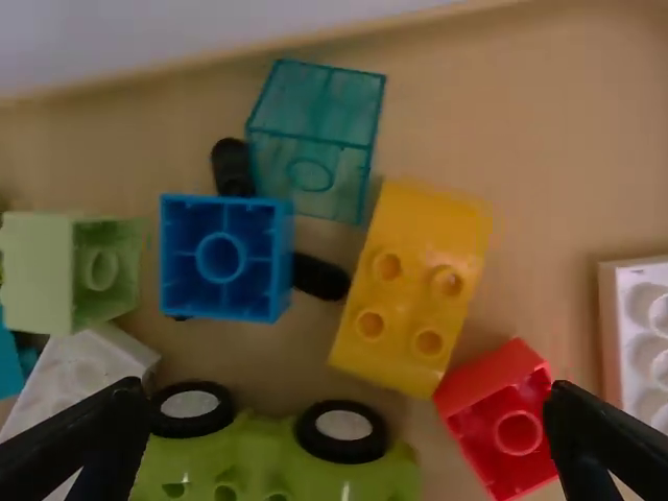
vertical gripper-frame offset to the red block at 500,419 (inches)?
Down by 0.6 inches
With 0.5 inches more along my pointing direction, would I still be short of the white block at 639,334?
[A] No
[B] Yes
[B]
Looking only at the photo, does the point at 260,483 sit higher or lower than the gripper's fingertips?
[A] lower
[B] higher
[A]
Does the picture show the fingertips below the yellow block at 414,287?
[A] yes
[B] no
[A]
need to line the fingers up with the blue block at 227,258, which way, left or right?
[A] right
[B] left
[B]
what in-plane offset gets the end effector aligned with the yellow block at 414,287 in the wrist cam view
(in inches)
Right by 0.7 inches / up by 0.6 inches
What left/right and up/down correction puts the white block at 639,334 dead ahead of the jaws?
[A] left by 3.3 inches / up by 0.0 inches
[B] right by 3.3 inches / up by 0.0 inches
[B]
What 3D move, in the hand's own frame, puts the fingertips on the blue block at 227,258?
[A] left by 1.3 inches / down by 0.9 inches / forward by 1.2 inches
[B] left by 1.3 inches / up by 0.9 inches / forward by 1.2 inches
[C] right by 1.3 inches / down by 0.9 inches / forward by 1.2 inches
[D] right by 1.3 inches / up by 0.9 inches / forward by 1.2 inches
[B]
